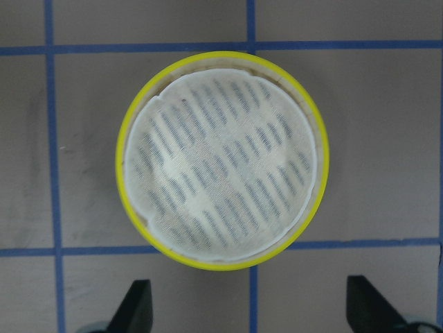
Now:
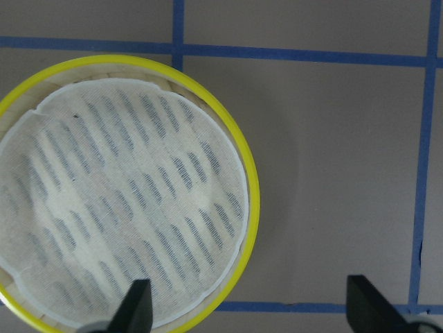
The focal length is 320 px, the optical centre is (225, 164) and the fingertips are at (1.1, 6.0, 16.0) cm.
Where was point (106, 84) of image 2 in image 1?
[206, 75]
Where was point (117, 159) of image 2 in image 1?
[215, 131]
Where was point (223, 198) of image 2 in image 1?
[295, 156]
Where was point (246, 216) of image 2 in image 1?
[315, 168]
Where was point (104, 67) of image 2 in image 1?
[207, 61]
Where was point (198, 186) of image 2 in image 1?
[276, 148]
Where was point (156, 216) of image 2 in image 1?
[245, 173]
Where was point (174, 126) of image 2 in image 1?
[256, 103]
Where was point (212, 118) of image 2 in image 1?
[287, 94]
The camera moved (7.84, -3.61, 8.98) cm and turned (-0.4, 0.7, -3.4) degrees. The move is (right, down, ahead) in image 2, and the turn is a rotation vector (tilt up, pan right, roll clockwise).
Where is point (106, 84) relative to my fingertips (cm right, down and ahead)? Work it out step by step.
Same point in image 1: (206, 75)
Lens distortion: small
Without the rotation = (206, 75) rotated by (0.4, -0.7, 3.4) degrees = (207, 71)
Disparity in x = 207 - 106 = 101 px
Pixels from centre = 207 - 225 = -18 px
Depth = (focal length · move right - pixels from centre · move ahead) / disparity = (320 · 7.84 - (-18) · 8.98) / 101 = (2508.8 - (-161.64)) / 101 = 2670.44 / 101 = 26.4 cm
Right of the camera = (x - centre x) · depth / focal length = (106 - 225) · 26.4 / 320 = -9.8 cm
Down from the camera = (y - centre y) · depth / focal length = (84 - 164) · 26.4 / 320 = -6.6 cm
From the fingertips = (right, down, depth) - fingertips = (-9.8, -6.6, 26.4) - (1.1, 6.0, 16.0) = (-10.9, -12.6, 10.4) cm
Between the fingers? no
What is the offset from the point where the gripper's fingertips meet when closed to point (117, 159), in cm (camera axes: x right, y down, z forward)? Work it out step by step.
Same point in image 1: (215, 131)
Lens distortion: small
Without the rotation = (215, 131) rotated by (0.4, -0.7, 3.4) degrees = (213, 128)
Disparity in x = 213 - 117 = 96 px
Pixels from centre = 213 - 225 = -12 px
Depth = (focal length · move right - pixels from centre · move ahead) / disparity = (320 · 7.84 - (-12) · 8.98) / 96 = (2508.8 - (-107.76)) / 96 = 2616.56 / 96 = 27.3 cm
Right of the camera = (x - centre x) · depth / focal length = (117 - 225) · 27.3 / 320 = -9.2 cm
Down from the camera = (y - centre y) · depth / focal length = (159 - 164) · 27.3 / 320 = -0.4 cm
From the fingertips = (right, down, depth) - fingertips = (-9.2, -0.4, 27.3) - (1.1, 6.0, 16.0) = (-10.3, -6.4, 11.3) cm
Between the fingers? no
